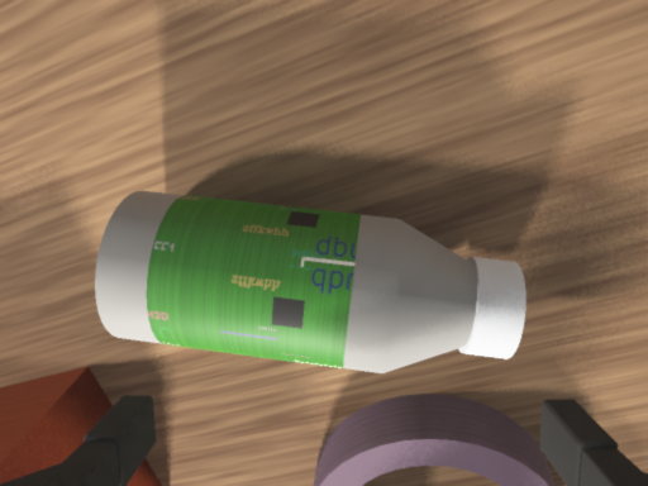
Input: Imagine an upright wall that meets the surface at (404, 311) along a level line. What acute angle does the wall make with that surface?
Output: about 59°
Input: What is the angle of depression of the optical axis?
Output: about 66°
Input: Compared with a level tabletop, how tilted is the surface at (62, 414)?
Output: about 90°
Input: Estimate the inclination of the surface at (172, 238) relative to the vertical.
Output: about 41°
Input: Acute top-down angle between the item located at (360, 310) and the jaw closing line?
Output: about 5°
